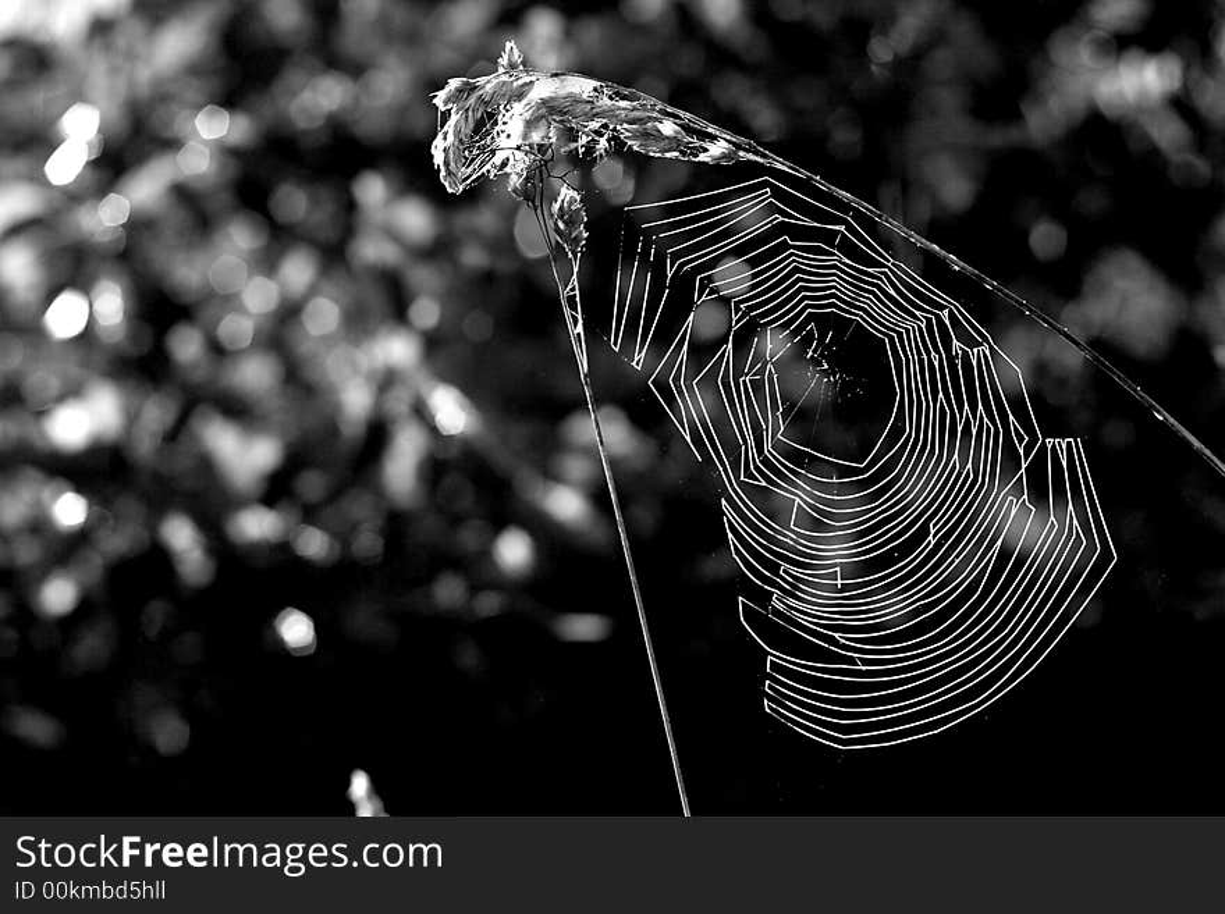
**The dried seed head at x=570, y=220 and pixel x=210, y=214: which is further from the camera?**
pixel x=210, y=214

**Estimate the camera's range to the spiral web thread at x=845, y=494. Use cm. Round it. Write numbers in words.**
forty-four centimetres

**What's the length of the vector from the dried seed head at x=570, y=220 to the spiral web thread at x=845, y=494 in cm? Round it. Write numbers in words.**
seventeen centimetres

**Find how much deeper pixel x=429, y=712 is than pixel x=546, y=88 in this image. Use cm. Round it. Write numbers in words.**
twenty-four centimetres

